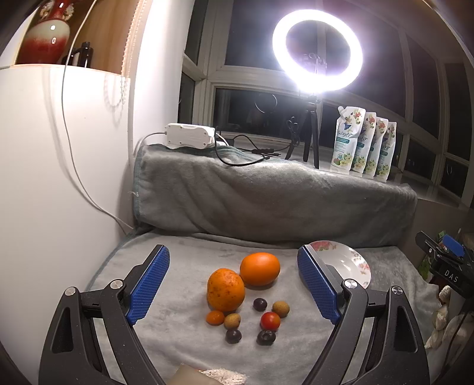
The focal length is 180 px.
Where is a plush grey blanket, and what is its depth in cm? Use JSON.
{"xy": [274, 201], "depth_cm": 37.9}
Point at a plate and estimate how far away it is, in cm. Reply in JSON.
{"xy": [349, 264], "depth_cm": 35.1}
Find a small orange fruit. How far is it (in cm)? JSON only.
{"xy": [259, 268], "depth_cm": 29.7}
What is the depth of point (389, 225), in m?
0.394
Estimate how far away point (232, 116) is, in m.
1.081
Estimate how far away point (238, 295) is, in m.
0.242
